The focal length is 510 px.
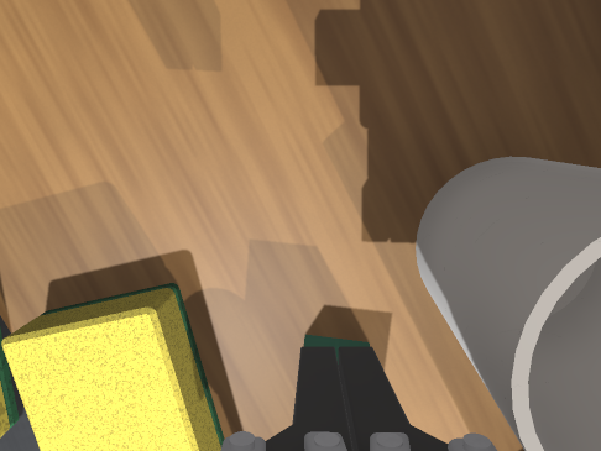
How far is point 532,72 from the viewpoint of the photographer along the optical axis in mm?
190

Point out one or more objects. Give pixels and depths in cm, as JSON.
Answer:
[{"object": "sponge", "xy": [120, 409], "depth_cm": 18.9}, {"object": "mug", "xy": [592, 335], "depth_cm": 17.7}]

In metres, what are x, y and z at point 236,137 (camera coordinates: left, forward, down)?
(0.025, 0.200, -0.034)

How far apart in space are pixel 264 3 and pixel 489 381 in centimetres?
14.9

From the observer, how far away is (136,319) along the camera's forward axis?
182mm

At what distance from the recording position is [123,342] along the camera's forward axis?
0.18 m

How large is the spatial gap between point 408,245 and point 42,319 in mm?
151

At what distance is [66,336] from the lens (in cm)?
18.4

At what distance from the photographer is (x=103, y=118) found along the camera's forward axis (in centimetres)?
20.1

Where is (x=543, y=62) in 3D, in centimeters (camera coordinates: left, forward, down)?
(-8.6, 18.9, -5.8)

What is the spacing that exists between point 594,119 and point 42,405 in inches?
9.11

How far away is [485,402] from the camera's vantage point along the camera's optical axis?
215 mm

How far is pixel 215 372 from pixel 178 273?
46 millimetres

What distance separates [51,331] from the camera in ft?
0.61

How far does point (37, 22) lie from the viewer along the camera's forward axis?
0.641 feet
